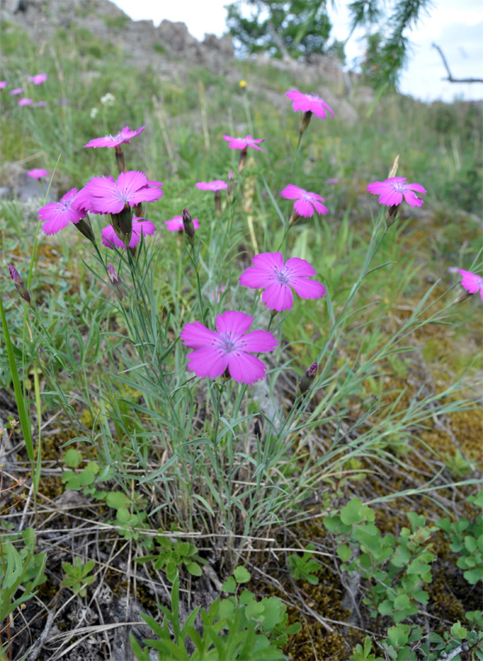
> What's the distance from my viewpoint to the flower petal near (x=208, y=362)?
About 6.1 inches.
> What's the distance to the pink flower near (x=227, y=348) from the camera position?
About 6.4 inches.
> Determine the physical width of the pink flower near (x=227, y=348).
About 1.1 inches.
